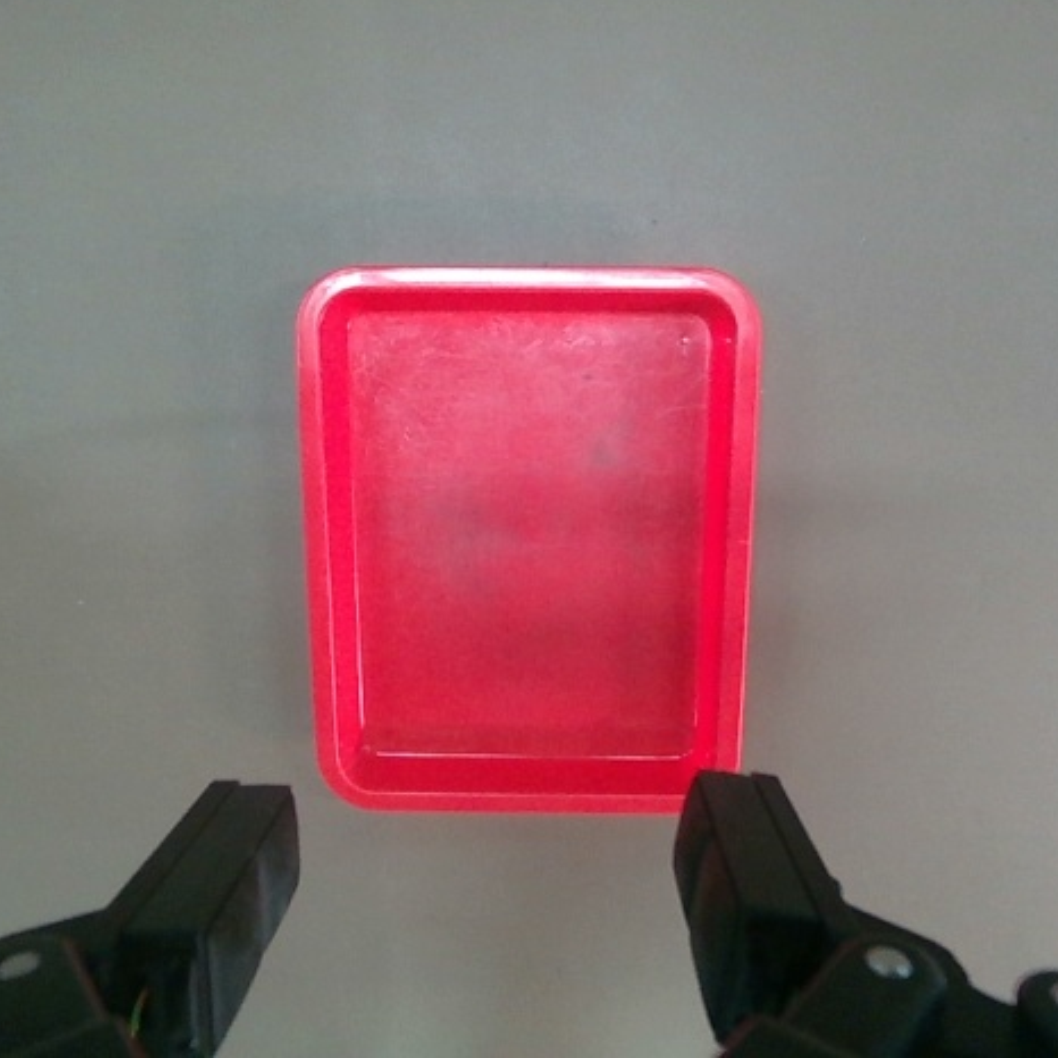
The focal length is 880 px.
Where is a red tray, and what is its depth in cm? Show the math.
Position in the image: (532, 439)
Edge pixels: (529, 271), (529, 809)
Apparent span = 809 − 271 = 538 px
Actual span ≈ 33.0 cm
Depth = focal length × actual span ÷ apparent span = 880 × 33.0 ÷ 538 = 54.0 cm
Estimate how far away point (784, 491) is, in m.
0.544
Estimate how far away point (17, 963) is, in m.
0.112
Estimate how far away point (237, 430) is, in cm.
54.4
